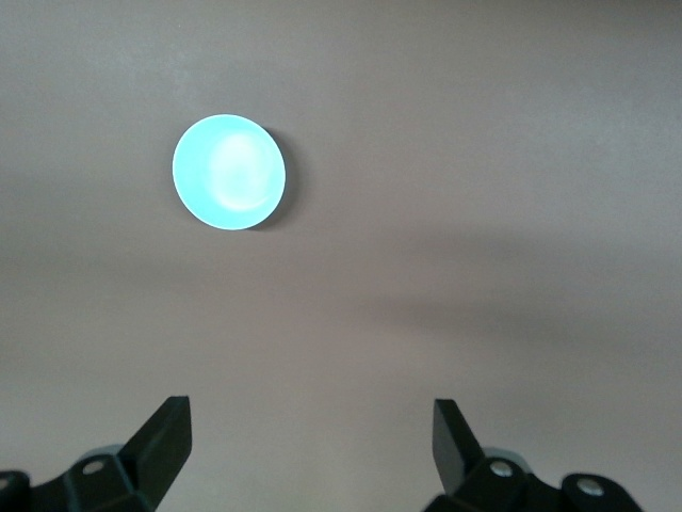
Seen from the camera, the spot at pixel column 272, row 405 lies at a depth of 21.8in.
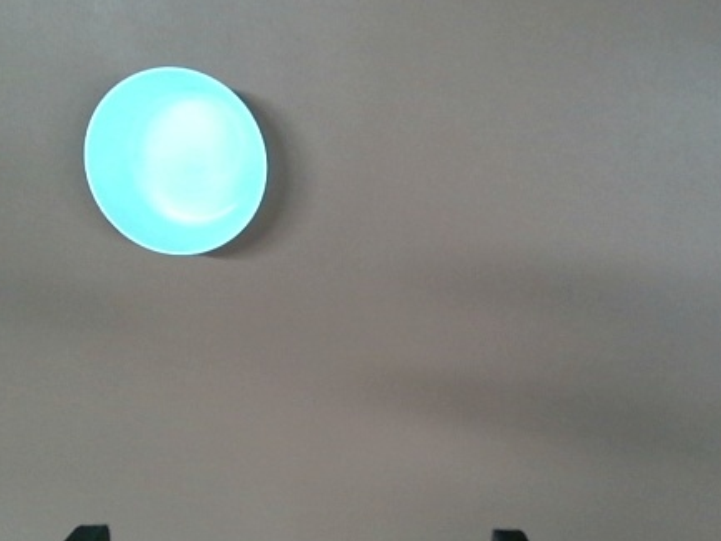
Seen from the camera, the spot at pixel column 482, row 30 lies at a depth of 17.3in.
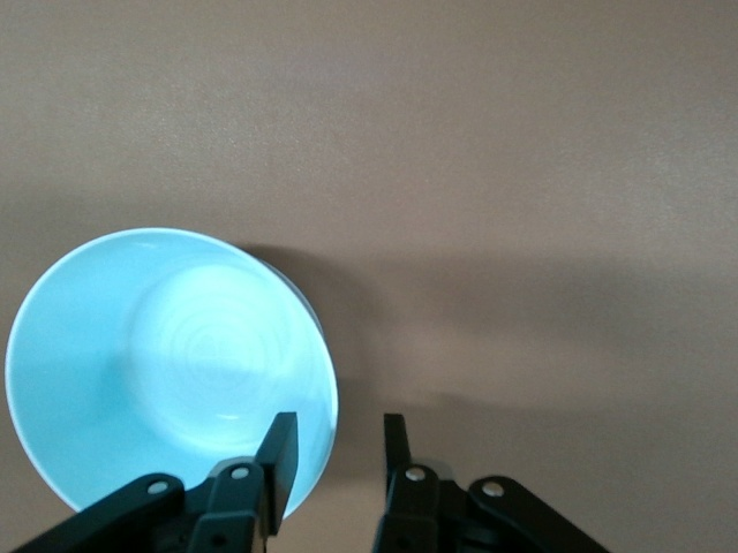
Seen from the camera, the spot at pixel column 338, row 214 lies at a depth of 7.3in.
